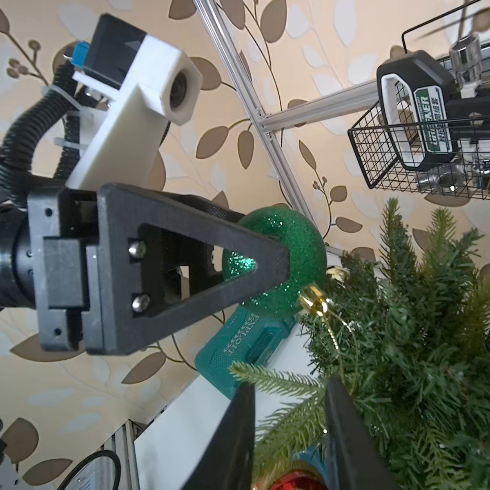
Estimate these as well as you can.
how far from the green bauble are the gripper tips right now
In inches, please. roughly 3.0 inches
